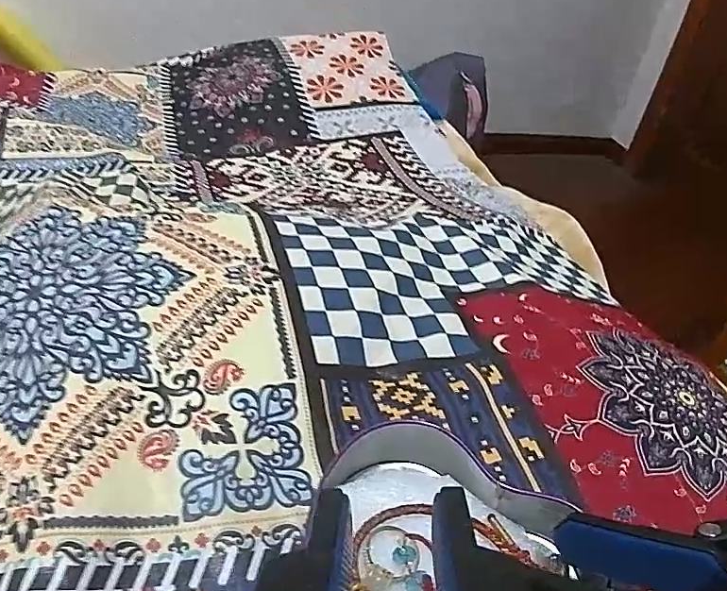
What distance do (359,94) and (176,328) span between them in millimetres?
459

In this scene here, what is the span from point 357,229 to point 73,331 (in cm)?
17.1

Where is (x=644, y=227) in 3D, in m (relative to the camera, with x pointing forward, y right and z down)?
(1.796, 0.940, -0.251)

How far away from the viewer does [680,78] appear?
172.4 cm

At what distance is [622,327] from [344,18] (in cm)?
127.4

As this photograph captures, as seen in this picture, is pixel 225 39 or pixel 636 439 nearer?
pixel 636 439

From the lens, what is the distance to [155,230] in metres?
0.282

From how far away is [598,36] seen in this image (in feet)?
5.599

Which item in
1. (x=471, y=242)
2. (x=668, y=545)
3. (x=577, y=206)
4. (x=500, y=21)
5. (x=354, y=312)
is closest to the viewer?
(x=668, y=545)

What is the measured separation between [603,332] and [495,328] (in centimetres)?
6.5

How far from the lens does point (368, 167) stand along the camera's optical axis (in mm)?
552

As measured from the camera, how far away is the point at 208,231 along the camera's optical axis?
0.291 meters

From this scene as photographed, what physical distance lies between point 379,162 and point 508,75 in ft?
4.382

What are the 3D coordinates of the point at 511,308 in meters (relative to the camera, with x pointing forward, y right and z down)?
(0.312, 0.081, 0.006)

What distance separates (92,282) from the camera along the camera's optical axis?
245 millimetres

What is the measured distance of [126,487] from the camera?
7.44 inches

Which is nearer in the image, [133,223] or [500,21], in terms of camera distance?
[133,223]

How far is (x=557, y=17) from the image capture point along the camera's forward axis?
159.6cm

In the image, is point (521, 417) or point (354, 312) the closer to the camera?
point (521, 417)

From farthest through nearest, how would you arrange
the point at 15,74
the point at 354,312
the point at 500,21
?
the point at 500,21, the point at 15,74, the point at 354,312

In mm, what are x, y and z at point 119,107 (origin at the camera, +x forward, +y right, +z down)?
(577, -267, -211)

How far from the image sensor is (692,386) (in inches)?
10.98

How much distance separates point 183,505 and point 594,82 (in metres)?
2.056
